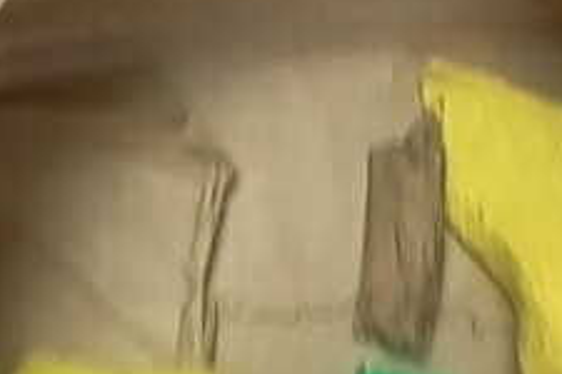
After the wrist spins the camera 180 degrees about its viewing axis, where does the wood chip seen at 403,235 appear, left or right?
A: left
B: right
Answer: A: left
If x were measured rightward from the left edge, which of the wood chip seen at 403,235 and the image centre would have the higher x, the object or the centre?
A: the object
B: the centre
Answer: A: the object
